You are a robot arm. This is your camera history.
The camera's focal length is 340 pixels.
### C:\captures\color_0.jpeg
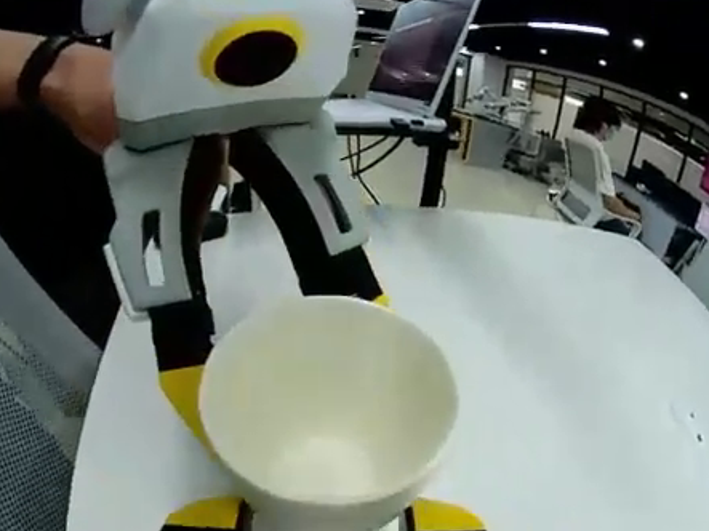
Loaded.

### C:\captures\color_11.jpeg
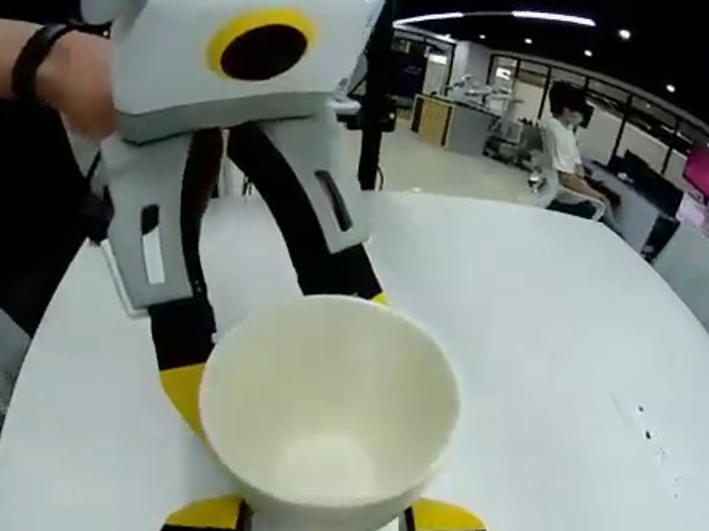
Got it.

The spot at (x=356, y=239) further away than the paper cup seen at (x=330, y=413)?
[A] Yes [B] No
[A] Yes

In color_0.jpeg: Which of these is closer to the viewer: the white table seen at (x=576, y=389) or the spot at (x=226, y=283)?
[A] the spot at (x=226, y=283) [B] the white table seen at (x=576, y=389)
[B] the white table seen at (x=576, y=389)

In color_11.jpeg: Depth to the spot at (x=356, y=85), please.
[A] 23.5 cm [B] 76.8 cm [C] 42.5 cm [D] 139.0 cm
[C] 42.5 cm

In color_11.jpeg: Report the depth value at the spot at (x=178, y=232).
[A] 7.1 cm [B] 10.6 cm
[B] 10.6 cm

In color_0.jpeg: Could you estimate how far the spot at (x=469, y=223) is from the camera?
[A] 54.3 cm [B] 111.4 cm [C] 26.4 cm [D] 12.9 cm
[A] 54.3 cm

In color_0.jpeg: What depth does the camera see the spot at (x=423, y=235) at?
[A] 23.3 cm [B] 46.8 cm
[B] 46.8 cm

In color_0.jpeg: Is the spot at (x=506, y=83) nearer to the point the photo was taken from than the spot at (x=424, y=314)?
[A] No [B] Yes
[A] No

